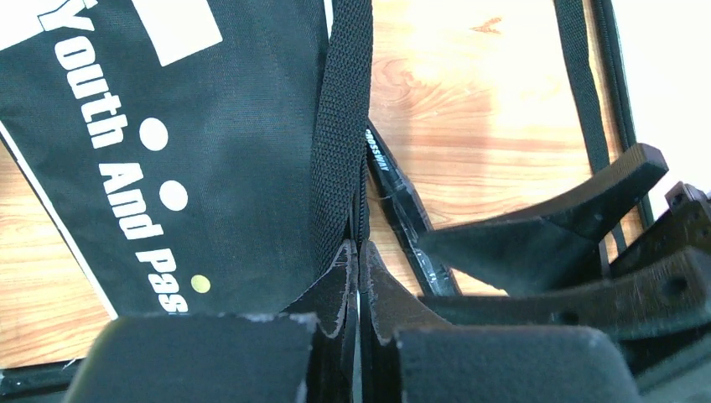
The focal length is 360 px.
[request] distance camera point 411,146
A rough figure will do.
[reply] Around 24 centimetres
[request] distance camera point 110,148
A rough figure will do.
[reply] Around 19 centimetres
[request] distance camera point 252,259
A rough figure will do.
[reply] Around 21 centimetres
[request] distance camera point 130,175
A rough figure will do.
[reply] Around 19 centimetres
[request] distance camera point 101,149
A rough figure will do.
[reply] Around 19 centimetres
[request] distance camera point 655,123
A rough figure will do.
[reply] Around 27 centimetres
